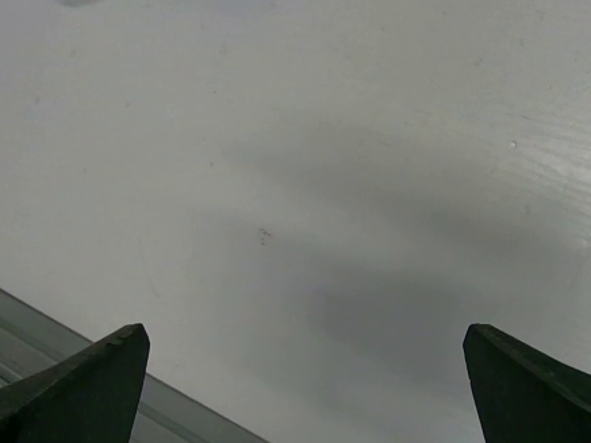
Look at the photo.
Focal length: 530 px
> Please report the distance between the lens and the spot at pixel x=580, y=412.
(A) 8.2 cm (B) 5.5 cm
(A)
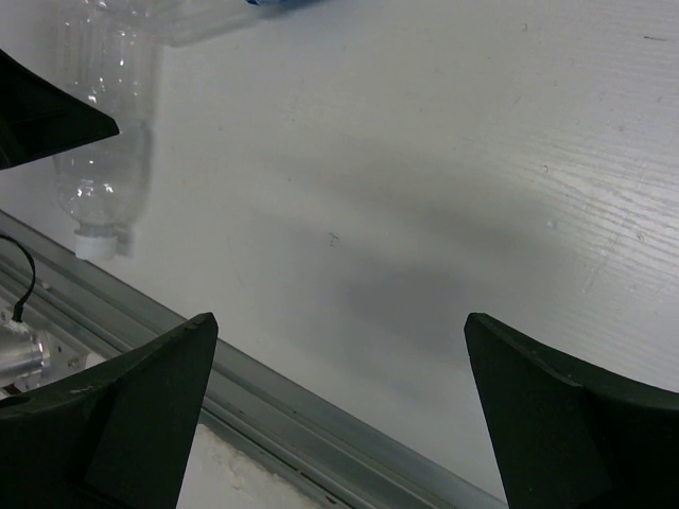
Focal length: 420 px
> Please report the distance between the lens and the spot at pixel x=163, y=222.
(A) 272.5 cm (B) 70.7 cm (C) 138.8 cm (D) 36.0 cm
(D)
